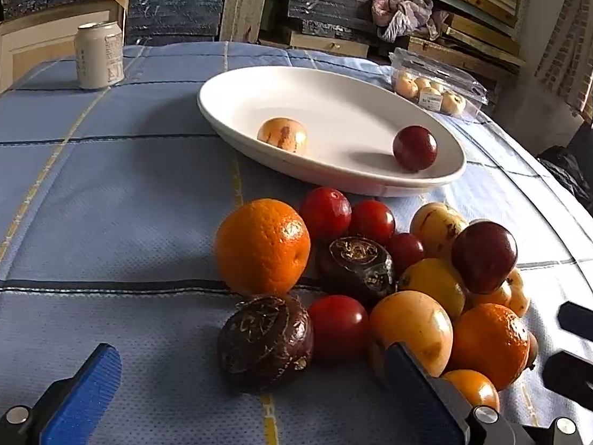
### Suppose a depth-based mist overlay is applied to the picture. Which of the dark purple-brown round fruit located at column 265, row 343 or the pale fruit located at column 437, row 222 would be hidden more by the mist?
the pale fruit

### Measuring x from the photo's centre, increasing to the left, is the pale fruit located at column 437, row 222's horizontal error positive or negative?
negative

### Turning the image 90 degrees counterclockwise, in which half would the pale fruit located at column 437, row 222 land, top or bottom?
top

